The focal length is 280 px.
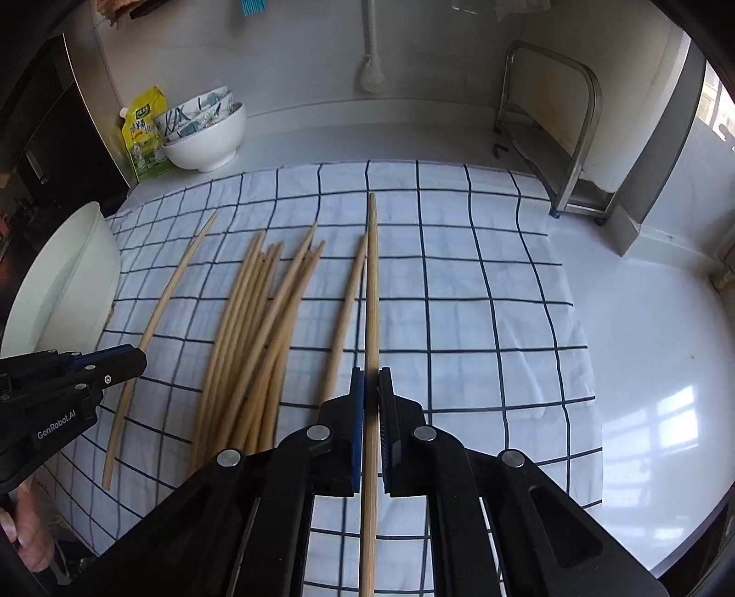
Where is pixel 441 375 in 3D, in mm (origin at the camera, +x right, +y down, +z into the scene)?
(45, 39, 168)

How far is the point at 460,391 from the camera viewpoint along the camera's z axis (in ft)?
0.532

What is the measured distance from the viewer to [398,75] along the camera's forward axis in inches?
11.66

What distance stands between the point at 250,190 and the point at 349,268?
15.6 centimetres

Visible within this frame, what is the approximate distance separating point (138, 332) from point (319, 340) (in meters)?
0.182

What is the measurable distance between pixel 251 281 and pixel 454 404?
0.573ft

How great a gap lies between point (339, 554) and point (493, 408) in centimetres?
12.8

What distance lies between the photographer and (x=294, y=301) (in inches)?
7.58

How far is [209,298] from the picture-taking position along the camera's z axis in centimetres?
21.2

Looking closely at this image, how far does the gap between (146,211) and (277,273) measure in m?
0.270

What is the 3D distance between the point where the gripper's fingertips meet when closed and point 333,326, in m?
0.073

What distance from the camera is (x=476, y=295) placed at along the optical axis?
7.67 inches

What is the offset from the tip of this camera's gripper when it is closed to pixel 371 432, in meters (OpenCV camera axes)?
(0.000, 0.012, -0.021)

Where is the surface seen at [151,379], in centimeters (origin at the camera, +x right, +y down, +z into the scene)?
(-17.8, 5.4, 17.5)

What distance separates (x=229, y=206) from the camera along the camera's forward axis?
265 mm

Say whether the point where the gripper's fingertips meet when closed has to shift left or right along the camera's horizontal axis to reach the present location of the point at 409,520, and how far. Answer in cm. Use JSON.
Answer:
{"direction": "right", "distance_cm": 2.2}

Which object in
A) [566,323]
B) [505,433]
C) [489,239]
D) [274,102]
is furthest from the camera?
[274,102]

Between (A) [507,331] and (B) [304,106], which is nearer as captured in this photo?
(A) [507,331]

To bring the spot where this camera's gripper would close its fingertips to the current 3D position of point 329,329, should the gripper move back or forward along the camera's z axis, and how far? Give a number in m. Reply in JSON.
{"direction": "forward", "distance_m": 0.062}

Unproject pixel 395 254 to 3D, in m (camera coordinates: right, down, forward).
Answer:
(0.021, -0.046, 0.219)

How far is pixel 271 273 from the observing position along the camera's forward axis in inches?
8.44

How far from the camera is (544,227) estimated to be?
0.738ft

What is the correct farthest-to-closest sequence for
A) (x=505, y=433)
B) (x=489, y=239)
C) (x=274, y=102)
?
(x=274, y=102) → (x=489, y=239) → (x=505, y=433)

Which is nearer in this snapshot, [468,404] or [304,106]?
[468,404]

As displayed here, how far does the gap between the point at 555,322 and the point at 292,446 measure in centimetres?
19.6

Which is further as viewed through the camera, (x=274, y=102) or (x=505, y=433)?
(x=274, y=102)

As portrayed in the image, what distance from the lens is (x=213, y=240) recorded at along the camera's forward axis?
0.246m
